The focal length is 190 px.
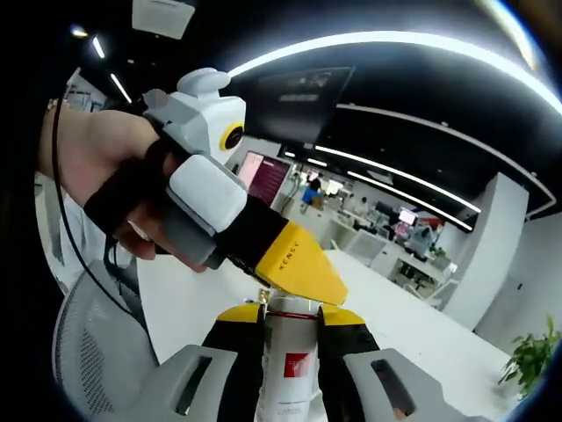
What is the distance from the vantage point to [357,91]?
2370 millimetres

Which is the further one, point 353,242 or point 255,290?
point 353,242

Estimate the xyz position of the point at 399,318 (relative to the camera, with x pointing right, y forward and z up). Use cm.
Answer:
(44.1, 59.7, -41.2)

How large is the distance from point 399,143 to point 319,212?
242.3 cm

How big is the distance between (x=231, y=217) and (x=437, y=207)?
6.625m

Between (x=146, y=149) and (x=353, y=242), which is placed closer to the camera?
(x=146, y=149)

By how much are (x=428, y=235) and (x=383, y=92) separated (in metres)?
3.201

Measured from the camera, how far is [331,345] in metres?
0.064

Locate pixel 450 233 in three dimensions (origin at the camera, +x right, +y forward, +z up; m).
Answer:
(5.255, 4.535, -0.472)

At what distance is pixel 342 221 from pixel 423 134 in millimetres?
2254

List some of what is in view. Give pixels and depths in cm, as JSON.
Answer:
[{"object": "spray bottle", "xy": [287, 374], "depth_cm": 7.7}]

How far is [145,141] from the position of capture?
0.072 m

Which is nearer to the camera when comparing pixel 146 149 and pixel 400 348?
pixel 146 149

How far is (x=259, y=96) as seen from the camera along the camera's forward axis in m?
0.756

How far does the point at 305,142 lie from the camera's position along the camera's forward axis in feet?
1.749

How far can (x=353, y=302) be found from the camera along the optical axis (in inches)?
24.79

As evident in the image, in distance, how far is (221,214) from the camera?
71 millimetres

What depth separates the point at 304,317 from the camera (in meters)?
0.092
